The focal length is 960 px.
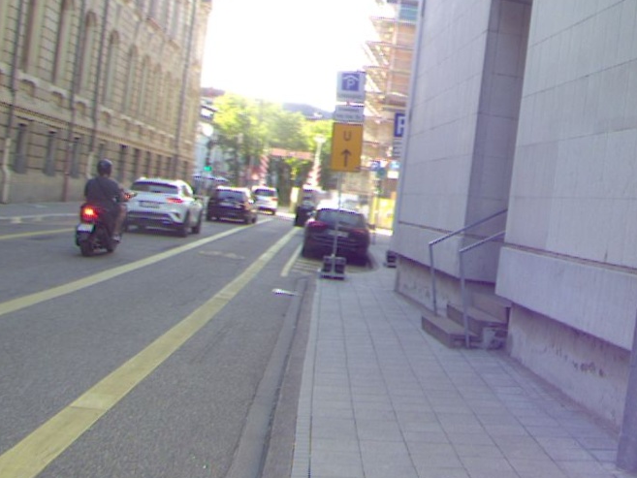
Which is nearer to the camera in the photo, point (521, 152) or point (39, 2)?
point (521, 152)

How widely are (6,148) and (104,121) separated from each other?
13501 millimetres

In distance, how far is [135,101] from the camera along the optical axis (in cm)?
5049

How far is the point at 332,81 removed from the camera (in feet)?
60.2

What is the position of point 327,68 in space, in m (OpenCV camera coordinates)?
(0.22, -3.12, 18.31)

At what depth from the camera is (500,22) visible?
1178 cm

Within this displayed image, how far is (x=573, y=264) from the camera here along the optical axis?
25.1ft

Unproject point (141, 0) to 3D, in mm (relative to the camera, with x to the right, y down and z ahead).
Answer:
(-8670, -11557, 49851)

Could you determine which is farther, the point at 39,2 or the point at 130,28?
the point at 130,28

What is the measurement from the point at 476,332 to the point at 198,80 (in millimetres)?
59092

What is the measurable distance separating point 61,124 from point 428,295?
86.5 feet

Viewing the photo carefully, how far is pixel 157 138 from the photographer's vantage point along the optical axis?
57819 mm

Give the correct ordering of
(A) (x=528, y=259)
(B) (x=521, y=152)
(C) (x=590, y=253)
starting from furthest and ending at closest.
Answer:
(B) (x=521, y=152) > (A) (x=528, y=259) > (C) (x=590, y=253)

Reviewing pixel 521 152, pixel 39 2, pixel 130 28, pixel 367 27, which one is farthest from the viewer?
pixel 367 27

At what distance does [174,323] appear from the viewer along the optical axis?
10.9 meters

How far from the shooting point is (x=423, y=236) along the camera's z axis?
14507 mm

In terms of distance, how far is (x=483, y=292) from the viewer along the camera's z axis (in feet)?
37.8

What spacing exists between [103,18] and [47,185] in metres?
9.06

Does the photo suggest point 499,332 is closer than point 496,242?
Yes

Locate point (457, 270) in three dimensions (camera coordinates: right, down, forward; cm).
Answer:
(177, 39, 1190)

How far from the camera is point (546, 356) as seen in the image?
28.1 feet

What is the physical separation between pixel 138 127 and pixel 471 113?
4211 centimetres

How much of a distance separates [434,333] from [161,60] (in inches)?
1854
